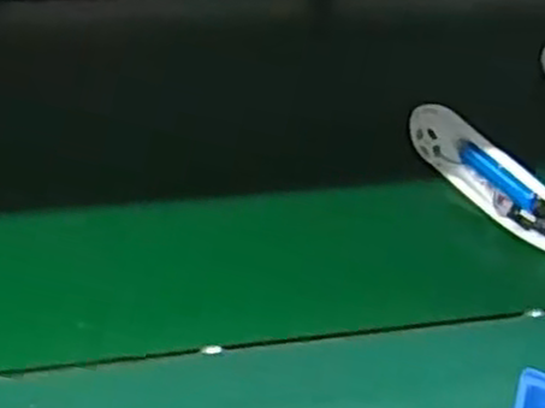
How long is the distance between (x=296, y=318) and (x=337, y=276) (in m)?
0.050

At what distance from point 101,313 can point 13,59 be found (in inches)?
13.32

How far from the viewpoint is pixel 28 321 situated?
672 millimetres

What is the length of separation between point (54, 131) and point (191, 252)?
0.303 m

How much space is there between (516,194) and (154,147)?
0.440 meters

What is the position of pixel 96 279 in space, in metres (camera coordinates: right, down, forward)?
(-0.142, 0.061, 0.677)

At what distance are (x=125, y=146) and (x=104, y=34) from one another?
130 mm

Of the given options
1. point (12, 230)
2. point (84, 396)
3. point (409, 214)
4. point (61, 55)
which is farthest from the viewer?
point (61, 55)

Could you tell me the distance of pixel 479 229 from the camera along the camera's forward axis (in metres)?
0.716

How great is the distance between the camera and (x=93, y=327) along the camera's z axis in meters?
0.682

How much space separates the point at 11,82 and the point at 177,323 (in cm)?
35.6

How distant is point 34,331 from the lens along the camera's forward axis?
675 mm

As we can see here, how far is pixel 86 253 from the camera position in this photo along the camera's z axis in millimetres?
671

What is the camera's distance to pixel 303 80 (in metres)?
0.984

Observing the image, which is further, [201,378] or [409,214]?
[409,214]

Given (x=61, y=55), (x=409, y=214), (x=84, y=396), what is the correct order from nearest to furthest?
(x=84, y=396), (x=409, y=214), (x=61, y=55)

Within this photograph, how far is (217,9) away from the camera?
96.0 cm

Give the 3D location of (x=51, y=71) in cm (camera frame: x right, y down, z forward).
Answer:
(-24.2, -14.5, 89.6)

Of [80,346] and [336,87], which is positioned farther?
[336,87]

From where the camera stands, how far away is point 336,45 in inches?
38.16

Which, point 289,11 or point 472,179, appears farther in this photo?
point 289,11

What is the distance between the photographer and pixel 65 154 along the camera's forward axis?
0.920 m

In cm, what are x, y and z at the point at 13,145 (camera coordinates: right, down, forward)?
(-28.1, -6.4, 89.1)
